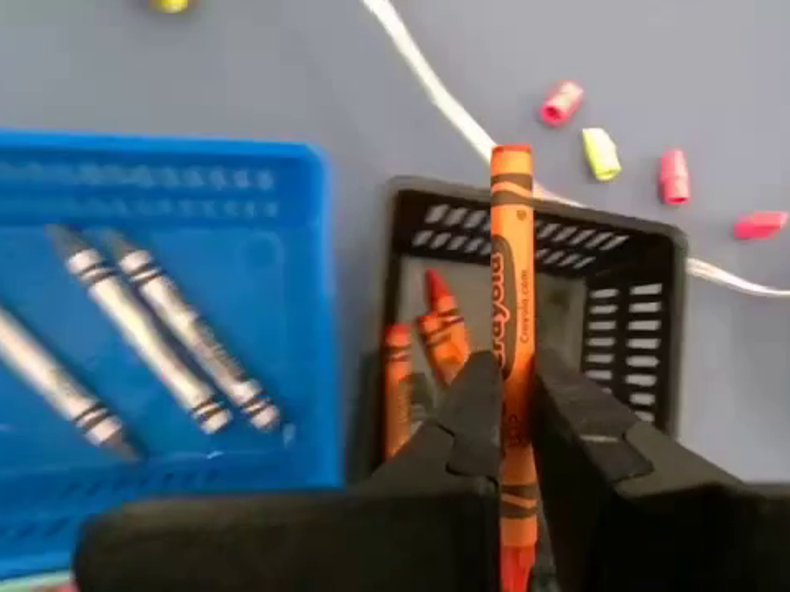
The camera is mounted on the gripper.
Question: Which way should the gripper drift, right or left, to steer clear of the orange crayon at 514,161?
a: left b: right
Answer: a

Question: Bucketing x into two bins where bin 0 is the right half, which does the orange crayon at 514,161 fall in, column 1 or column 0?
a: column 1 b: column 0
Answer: b

